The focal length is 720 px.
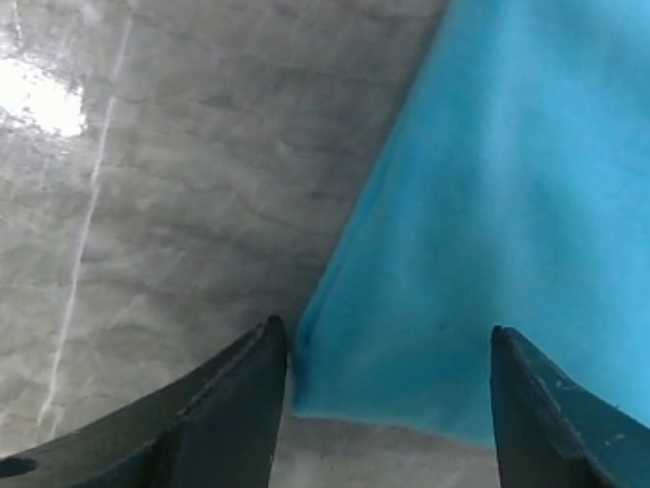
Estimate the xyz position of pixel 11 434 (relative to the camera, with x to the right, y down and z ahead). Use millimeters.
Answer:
(-64, 39, 156)

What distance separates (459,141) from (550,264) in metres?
0.036

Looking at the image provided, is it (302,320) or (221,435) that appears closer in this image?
(221,435)

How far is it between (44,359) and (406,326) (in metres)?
0.073

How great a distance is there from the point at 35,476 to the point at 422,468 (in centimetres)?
11.9

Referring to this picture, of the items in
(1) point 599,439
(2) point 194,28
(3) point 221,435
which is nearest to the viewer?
(1) point 599,439

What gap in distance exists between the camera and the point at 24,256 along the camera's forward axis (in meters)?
0.140

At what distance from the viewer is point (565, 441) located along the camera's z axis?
0.083 meters

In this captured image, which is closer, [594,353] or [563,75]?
[563,75]

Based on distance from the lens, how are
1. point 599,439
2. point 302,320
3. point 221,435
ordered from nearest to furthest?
point 599,439 < point 221,435 < point 302,320

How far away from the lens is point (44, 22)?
12.4 centimetres

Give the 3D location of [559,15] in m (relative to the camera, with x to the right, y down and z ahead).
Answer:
(0.044, -0.043, 0.130)

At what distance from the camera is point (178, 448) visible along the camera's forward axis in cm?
8.8

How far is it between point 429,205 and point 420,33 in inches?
1.32

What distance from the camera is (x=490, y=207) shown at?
0.145 meters

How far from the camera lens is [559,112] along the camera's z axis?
13.8cm

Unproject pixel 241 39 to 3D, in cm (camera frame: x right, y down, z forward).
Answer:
(-1.4, -3.6, 12.9)

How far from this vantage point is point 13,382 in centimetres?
15.1

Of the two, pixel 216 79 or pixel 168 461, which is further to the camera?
pixel 216 79

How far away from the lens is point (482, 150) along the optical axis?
140 millimetres

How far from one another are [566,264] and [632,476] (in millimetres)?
86

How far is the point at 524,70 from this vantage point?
134 mm
